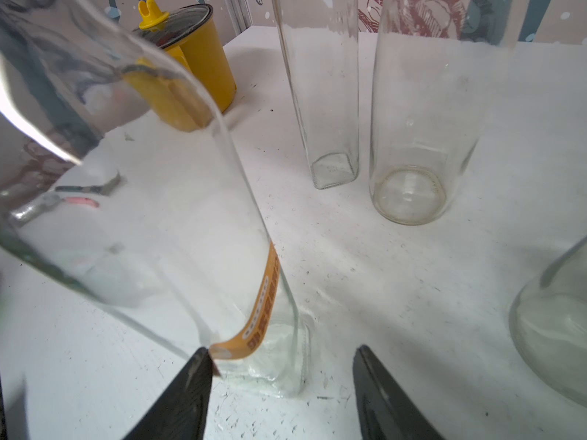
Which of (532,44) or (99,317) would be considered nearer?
(99,317)

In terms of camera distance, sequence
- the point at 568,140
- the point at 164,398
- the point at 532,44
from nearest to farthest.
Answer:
the point at 164,398 → the point at 568,140 → the point at 532,44

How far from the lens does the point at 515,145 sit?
0.266 metres

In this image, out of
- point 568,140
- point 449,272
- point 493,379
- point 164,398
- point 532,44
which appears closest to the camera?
point 164,398

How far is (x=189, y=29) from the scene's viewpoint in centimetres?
33.0

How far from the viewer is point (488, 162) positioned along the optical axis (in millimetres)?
262

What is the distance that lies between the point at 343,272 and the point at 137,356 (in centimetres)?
20.5

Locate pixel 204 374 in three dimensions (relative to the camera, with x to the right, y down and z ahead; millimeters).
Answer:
(-31, 49, 84)

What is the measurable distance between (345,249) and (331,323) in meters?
0.066

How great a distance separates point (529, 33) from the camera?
373 mm

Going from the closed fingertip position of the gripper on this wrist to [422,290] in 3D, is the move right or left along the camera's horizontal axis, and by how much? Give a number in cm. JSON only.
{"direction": "right", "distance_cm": 10.8}

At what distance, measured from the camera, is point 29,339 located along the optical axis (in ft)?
0.860

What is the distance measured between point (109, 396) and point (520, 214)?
391mm

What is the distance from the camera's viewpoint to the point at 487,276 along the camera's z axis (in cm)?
20.4

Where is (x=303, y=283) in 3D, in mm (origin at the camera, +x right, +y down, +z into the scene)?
(9, 55, 232)

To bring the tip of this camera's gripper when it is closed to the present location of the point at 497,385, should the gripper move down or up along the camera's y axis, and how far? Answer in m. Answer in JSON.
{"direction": "down", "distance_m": 0.051}

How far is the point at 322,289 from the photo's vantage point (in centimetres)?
22.5

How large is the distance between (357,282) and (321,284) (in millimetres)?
31

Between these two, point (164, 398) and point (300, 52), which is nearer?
point (164, 398)

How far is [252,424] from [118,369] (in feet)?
0.456

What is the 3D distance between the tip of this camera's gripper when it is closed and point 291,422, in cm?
11.8

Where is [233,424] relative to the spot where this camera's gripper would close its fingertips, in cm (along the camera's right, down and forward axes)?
(-4.2, 9.2, 8.8)

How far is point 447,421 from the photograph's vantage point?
0.163 m

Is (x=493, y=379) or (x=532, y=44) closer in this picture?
(x=493, y=379)

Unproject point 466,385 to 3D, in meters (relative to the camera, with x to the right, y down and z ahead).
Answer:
(0.114, 0.102, 0.170)

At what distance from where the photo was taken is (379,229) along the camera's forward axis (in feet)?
0.807

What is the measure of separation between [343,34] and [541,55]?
33.8 cm
